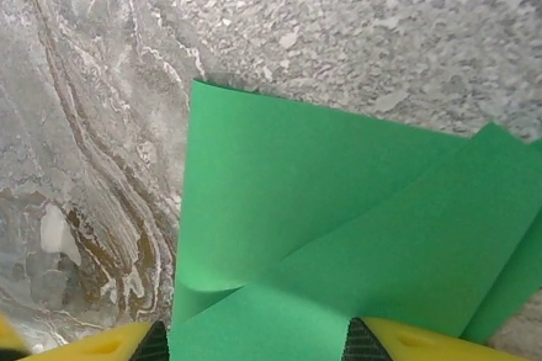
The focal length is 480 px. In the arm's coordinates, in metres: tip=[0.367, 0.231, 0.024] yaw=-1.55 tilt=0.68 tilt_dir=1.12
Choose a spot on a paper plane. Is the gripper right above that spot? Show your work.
Paper plane: at (352, 221)
Where the gripper would land: (288, 321)
Offset right in the picture ≈ 0.015 m
Offset up in the picture ≈ 0.024 m
Picture right, in the arm's axes = (cos(yaw), sin(yaw)) = (cos(-1.55), sin(-1.55)) = (0.021, -1.000)
Picture up, in the arm's axes = (-sin(yaw), cos(yaw)) = (1.000, 0.021)
Move = offset right · picture right + offset up · picture up = 0.015 · (0.021, -1.000) + 0.024 · (1.000, 0.021) = (0.024, -0.014) m
Goal = tip + move = (0.367, 0.231) + (0.024, -0.014) = (0.391, 0.217) m
Distance to move = √(0.024² + (-0.014)²) = 0.028 m
Lined up (within 0.02 m)? 0.028 ≥ 0.02, so no
